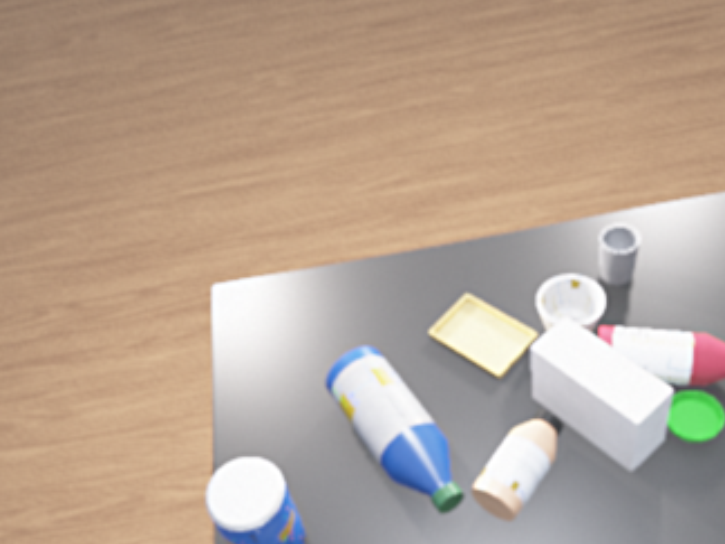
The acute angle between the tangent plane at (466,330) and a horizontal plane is 0 deg.
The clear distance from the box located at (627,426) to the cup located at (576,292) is 22 millimetres.
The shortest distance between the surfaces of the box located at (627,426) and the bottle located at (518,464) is 17 millimetres.
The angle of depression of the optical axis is 48 deg.
